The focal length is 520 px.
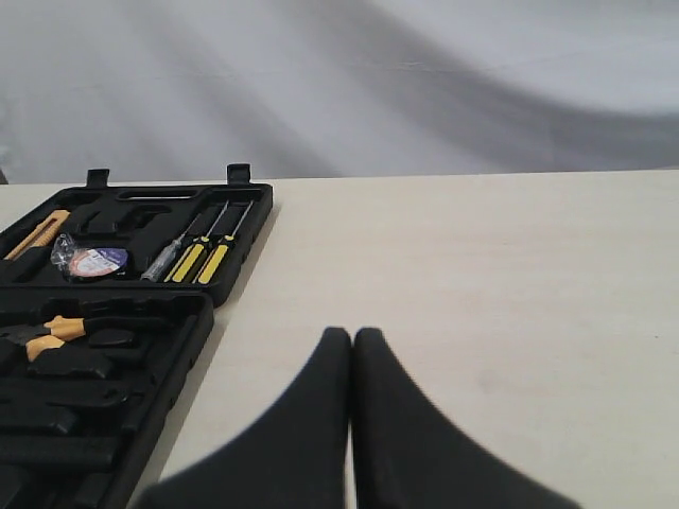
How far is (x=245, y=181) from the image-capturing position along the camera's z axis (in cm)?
65.8

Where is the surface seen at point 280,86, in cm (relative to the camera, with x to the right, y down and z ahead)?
(-9.3, -23.9, 85.1)

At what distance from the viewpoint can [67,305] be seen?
443 millimetres

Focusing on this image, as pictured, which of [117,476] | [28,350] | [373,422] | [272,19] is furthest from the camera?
[272,19]

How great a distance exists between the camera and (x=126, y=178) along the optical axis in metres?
0.933

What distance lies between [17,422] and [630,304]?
0.447 meters

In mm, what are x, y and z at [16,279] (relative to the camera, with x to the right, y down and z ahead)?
(-293, 42, 482)

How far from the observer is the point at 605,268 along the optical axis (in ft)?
1.534

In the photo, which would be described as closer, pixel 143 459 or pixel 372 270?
pixel 143 459

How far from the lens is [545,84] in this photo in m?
0.818

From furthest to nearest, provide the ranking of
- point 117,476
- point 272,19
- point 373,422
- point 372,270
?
point 272,19
point 372,270
point 117,476
point 373,422

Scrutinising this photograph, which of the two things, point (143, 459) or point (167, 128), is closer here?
point (143, 459)

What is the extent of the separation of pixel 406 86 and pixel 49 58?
1.897 feet

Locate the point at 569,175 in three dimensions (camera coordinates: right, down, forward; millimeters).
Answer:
(285, -71, 650)

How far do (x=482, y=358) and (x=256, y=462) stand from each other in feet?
1.124

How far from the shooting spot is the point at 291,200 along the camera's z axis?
2.114 ft

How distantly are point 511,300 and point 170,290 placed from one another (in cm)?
28.7

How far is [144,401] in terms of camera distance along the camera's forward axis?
0.336 metres

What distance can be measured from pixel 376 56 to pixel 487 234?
1.346 ft

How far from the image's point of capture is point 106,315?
437 mm

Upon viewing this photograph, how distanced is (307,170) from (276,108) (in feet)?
0.381

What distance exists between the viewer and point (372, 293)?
1.516ft

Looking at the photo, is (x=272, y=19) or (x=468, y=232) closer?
(x=468, y=232)
